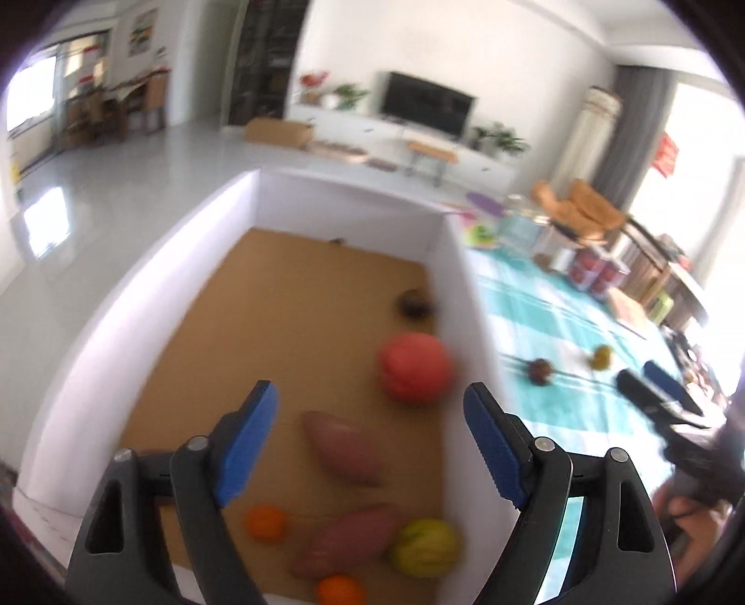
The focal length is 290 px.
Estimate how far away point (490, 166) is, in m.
2.38
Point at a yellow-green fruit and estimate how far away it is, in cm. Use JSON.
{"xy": [426, 547], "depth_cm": 13.8}
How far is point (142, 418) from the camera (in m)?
0.18
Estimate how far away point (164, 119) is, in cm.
249.0
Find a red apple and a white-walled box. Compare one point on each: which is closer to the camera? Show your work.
Red apple: pixel (415, 368), depth ≈ 23.9 cm
White-walled box: pixel (459, 289), depth ≈ 29.8 cm
Comparison: 23.9 < 29.8
Answer: red apple
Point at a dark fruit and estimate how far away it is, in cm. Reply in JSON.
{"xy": [540, 371], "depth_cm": 32.4}
